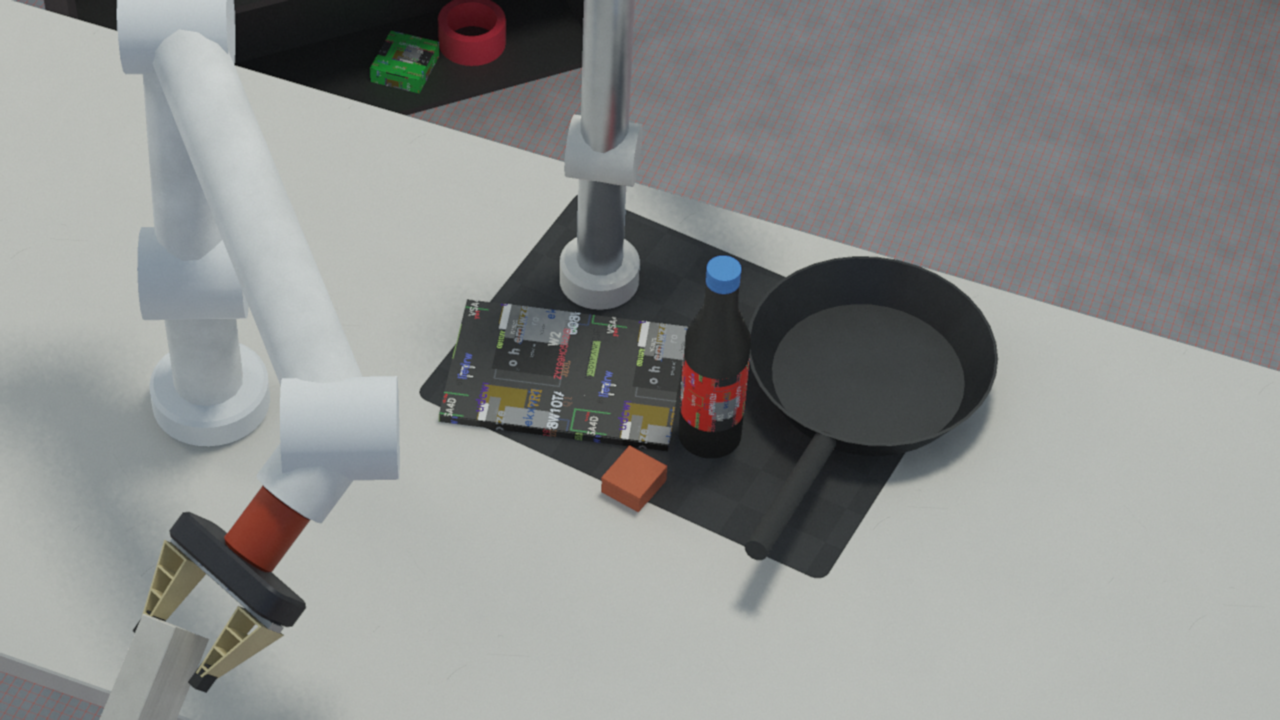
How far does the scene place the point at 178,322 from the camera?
2.429 metres

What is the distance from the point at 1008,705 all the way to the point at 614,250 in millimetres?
591

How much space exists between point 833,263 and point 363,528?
1.764ft

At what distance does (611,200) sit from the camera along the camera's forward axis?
2559 millimetres

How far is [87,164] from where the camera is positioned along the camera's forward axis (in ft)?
9.056

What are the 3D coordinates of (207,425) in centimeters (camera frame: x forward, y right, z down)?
(250.0, -40.0, 6.1)

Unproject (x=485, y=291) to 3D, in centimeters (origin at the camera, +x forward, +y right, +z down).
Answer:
(266.5, -15.2, -6.8)

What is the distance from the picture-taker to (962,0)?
4.226 metres

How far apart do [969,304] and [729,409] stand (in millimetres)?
288

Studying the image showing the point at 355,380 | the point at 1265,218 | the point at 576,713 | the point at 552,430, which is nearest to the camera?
the point at 355,380

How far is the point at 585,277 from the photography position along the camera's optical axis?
2.634 meters

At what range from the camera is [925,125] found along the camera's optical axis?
4040 mm

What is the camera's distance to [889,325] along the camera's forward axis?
8.688 ft

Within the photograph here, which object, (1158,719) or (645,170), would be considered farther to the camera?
(645,170)

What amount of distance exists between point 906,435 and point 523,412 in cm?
36.3

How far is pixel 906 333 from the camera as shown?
104.02 inches

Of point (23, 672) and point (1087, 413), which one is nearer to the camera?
point (23, 672)
